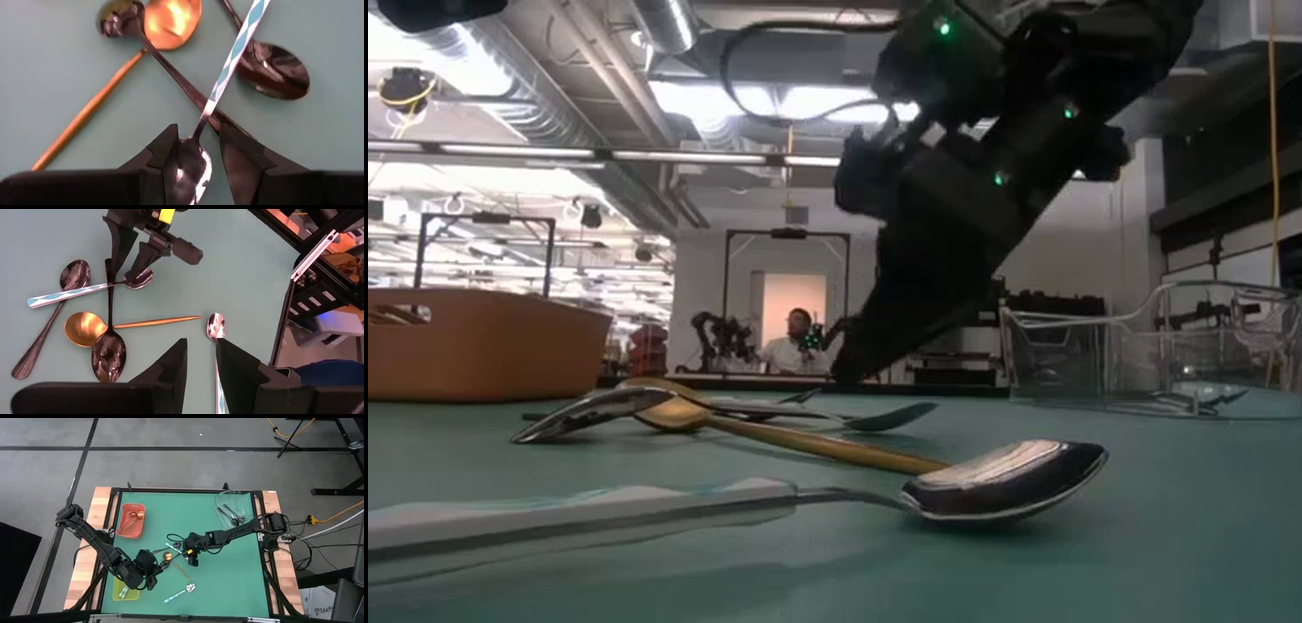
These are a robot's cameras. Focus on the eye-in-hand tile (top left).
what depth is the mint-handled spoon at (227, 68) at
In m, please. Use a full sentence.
From where the picture was taken, the mint-handled spoon at (227, 68) is about 0.129 m away.

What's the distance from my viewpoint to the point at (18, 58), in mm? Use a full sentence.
The point at (18, 58) sits 180 mm from the camera.

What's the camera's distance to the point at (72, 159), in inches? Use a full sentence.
The point at (72, 159) is at a depth of 5.5 in.

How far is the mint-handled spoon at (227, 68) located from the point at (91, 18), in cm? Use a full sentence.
As the crow flies, the mint-handled spoon at (227, 68) to the point at (91, 18) is 14.3 cm.

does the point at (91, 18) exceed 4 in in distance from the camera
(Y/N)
Y

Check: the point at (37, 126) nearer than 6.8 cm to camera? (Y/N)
N

